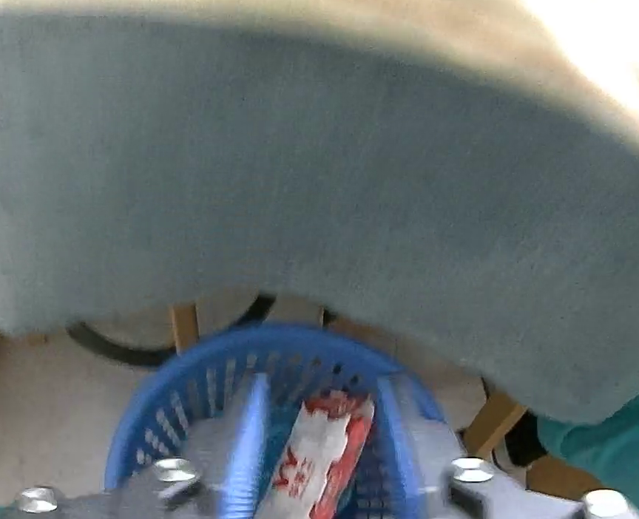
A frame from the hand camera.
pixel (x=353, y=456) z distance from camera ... 32.1 cm
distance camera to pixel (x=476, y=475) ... 7.5 cm
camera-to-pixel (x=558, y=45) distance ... 10.0 cm
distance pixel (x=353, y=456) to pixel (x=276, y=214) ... 22.2 cm
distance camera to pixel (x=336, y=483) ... 31.2 cm
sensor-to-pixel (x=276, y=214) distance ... 18.1 cm
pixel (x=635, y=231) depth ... 15.2 cm
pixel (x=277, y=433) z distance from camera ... 39.1 cm
